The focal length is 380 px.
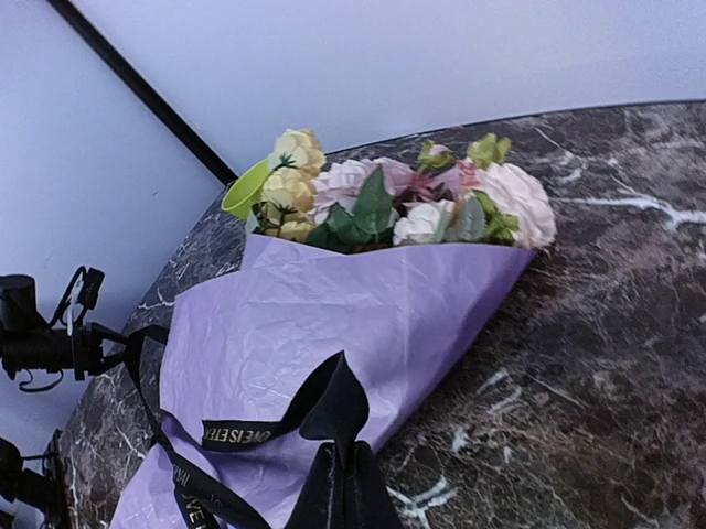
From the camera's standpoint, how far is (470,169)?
251 mm

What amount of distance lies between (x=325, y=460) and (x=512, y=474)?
0.475 ft

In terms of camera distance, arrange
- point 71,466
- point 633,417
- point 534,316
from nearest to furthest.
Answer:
point 633,417 → point 534,316 → point 71,466

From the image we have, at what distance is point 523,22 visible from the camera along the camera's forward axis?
291mm

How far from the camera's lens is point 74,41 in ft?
1.934

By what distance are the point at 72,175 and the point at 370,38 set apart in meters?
0.651

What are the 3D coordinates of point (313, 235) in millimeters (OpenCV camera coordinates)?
(-23, -24, 297)

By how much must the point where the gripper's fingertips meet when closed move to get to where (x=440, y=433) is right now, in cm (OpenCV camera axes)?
(5.9, 5.0, 11.5)

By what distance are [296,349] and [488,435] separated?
0.396ft

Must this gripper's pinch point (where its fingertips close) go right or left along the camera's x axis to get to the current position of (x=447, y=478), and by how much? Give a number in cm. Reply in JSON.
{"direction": "right", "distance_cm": 5.9}

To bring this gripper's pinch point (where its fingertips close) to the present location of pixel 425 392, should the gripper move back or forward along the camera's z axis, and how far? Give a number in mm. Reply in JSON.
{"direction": "forward", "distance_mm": 89}

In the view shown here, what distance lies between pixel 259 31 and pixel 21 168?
1.834ft

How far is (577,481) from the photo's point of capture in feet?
0.469

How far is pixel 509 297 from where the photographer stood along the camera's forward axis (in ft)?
0.788

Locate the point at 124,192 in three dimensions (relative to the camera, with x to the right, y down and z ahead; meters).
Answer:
(-0.478, -0.160, 0.722)

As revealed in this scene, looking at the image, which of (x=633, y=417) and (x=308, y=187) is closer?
(x=633, y=417)

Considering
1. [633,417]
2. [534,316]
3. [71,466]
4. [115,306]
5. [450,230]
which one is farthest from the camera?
[115,306]

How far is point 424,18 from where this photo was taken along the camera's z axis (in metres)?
0.345

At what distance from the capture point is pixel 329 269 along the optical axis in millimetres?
211

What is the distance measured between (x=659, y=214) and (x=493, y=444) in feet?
0.627

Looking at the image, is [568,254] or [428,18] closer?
[568,254]

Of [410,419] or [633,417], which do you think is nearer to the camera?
[633,417]

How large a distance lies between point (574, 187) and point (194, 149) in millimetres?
797

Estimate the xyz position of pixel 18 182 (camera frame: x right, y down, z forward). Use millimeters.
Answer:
(-657, -169, 556)

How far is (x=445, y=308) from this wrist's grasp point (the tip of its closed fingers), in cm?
10.5

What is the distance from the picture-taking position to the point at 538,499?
149mm

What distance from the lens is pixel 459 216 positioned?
24.0 centimetres
